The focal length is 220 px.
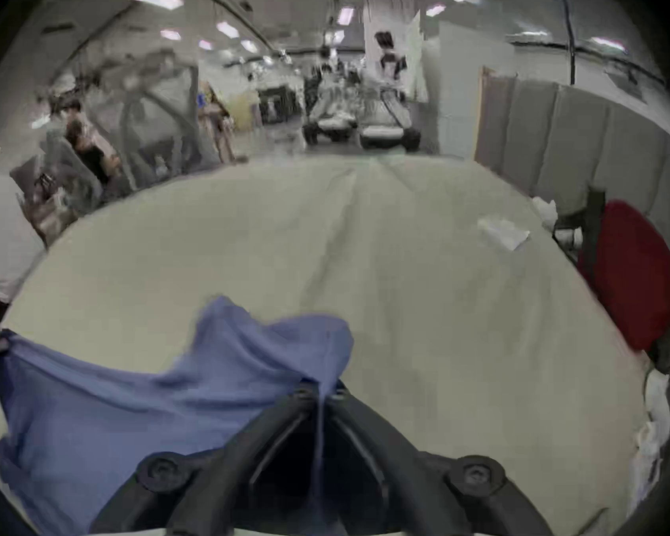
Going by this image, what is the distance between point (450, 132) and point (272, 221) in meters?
2.797

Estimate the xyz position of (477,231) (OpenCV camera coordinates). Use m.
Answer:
(0.238, -0.063, 0.327)

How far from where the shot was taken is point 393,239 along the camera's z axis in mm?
316

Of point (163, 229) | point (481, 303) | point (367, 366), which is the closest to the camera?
point (367, 366)

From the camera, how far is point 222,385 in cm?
13.8

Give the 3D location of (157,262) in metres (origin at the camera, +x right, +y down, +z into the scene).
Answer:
(-0.308, -0.014, 0.311)

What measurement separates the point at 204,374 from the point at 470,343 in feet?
0.784

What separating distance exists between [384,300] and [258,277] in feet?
0.506

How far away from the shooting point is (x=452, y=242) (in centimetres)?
30.6

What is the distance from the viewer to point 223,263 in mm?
295

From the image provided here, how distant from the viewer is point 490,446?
0.113 meters

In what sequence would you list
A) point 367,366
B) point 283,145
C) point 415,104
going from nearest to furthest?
1. point 367,366
2. point 415,104
3. point 283,145

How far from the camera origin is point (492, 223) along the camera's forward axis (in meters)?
0.347

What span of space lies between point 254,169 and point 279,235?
0.463 meters

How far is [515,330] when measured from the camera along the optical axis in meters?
0.189

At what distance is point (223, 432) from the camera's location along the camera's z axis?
113 mm

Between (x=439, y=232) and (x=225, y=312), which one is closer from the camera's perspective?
(x=225, y=312)

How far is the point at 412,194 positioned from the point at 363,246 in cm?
21.6

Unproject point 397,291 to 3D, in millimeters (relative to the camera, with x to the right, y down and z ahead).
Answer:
(70, 25, 243)

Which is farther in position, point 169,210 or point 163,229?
point 169,210

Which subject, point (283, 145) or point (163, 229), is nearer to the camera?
point (163, 229)

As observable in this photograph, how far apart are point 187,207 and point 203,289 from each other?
1.158 ft

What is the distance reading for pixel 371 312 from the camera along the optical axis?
22.3 centimetres
